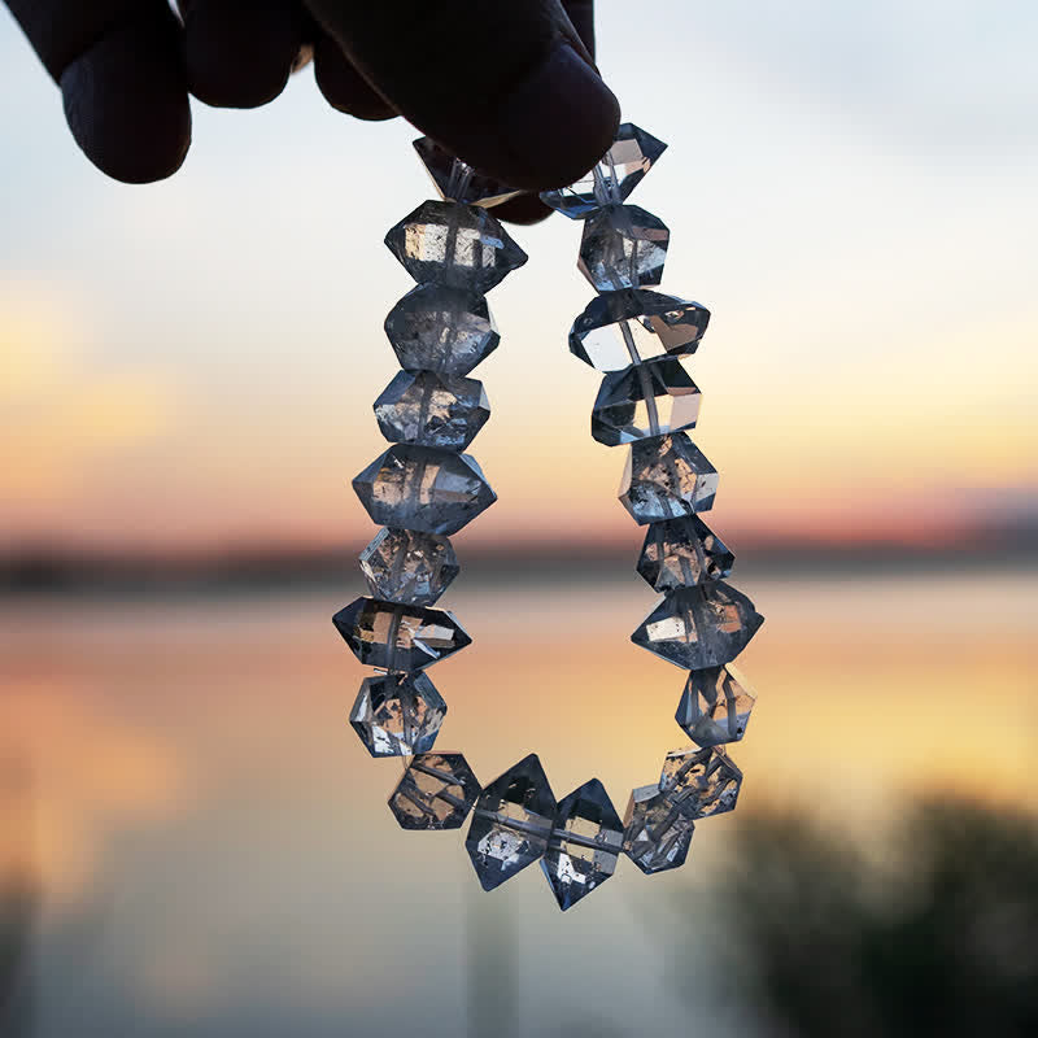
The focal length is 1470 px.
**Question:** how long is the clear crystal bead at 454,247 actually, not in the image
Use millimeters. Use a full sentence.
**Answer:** The estimated length of the clear crystal bead at 454,247 is 17 mm.

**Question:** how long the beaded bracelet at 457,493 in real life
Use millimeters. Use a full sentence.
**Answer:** The real-world length of the beaded bracelet at 457,493 comes to approximately 88 mm.

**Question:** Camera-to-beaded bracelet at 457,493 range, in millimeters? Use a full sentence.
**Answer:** The beaded bracelet at 457,493 lies at roughly 178 mm from the camera.

